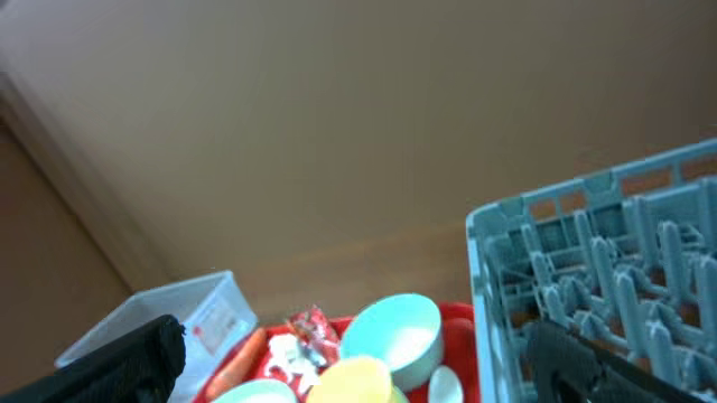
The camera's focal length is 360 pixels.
Straight-line range from the fingertips to the rack located at (605, 258): 324 mm.
